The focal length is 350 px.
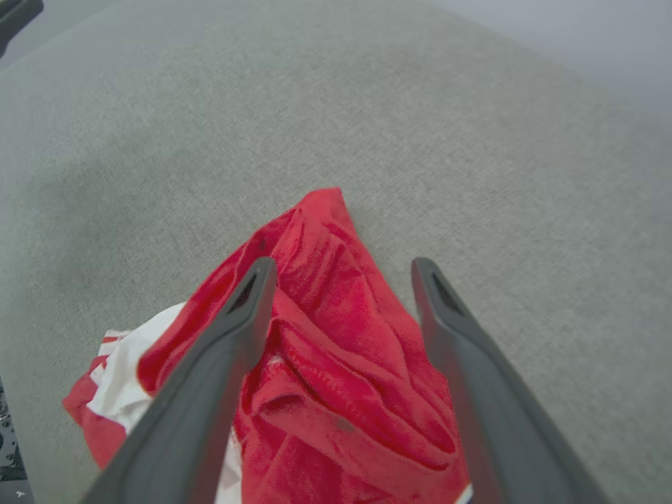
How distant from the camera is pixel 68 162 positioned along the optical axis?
287 millimetres

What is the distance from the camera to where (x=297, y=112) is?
0.274m

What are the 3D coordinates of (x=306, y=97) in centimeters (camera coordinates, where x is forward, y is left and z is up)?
(28.2, 2.5, 12.8)

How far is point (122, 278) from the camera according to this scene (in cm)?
22.8

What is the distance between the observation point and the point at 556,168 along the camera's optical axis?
0.739 ft

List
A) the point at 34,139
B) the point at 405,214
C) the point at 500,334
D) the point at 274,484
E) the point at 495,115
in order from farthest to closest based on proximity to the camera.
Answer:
the point at 34,139, the point at 495,115, the point at 405,214, the point at 500,334, the point at 274,484

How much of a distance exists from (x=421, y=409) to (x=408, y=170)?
15.5 cm

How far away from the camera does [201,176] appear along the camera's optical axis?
254 millimetres

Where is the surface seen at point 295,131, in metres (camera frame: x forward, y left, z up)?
(0.263, 0.032, 0.093)

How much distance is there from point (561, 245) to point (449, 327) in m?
0.157

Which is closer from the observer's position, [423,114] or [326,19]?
[423,114]

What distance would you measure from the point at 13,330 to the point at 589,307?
1.193ft

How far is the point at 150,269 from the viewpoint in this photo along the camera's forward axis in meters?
0.226

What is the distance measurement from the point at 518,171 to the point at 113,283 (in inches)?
11.04

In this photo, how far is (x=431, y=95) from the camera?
27.1cm

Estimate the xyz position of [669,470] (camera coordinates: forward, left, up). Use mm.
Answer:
(142, -147, -97)

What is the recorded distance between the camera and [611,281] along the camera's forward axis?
0.184 meters

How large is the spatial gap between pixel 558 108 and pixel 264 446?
0.981ft

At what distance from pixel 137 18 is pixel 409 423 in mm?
513

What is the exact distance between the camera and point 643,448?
147 millimetres

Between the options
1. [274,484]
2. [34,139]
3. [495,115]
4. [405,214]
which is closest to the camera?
[274,484]
